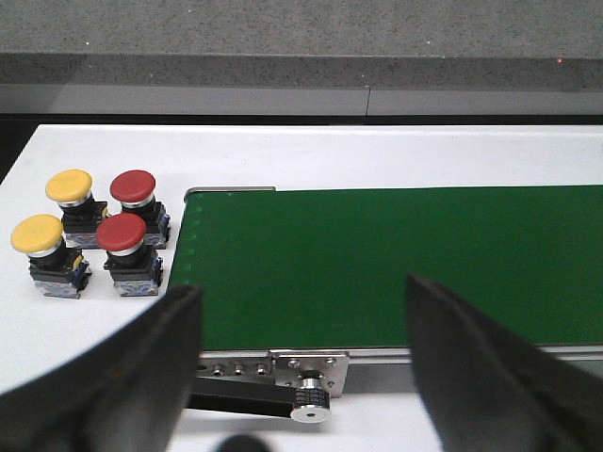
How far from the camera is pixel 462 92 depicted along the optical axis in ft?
1.82

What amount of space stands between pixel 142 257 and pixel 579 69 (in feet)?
1.66

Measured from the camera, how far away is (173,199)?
493 mm

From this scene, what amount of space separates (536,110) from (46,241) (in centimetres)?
55.3

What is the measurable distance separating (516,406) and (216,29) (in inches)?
21.89

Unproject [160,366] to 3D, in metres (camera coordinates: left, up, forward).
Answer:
(0.026, -0.030, 0.086)

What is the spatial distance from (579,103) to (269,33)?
0.39 meters

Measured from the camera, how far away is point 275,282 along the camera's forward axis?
34.0 cm

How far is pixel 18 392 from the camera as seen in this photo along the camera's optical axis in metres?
0.07

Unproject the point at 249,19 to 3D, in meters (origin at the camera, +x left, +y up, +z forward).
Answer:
(0.065, 0.229, 0.573)

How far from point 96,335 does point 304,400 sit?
0.19m

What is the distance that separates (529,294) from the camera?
1.091 ft

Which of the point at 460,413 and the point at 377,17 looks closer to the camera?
the point at 460,413

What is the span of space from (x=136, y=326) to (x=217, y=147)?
0.48m

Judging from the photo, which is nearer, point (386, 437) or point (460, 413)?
point (460, 413)

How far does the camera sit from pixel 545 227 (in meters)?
0.38

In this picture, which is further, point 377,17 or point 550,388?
point 377,17

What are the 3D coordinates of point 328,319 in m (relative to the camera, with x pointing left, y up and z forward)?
(-0.018, -0.079, 0.318)

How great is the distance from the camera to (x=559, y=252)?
358mm

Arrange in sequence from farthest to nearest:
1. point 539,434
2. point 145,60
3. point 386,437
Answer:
1. point 145,60
2. point 386,437
3. point 539,434

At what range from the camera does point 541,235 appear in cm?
37.0

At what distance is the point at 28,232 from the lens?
362 millimetres

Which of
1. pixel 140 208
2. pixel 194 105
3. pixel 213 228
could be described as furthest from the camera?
pixel 194 105
